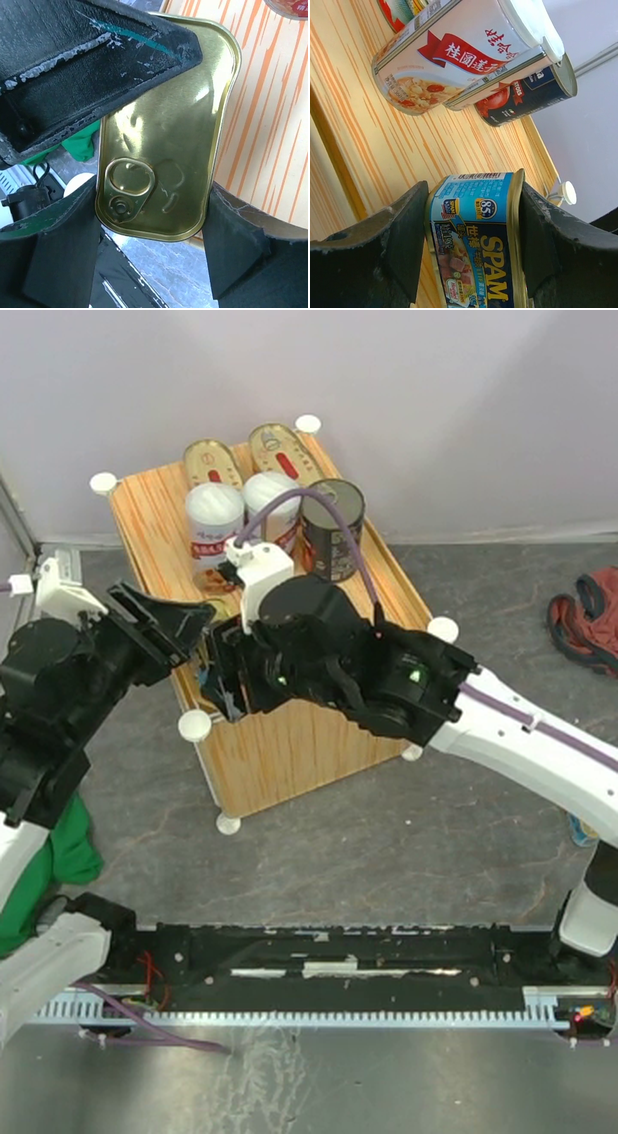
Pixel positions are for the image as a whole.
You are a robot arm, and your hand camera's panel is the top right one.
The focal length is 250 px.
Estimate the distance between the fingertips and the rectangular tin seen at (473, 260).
Measured at the fingertips, my distance to the rectangular tin seen at (473, 260) is 0.041 metres.

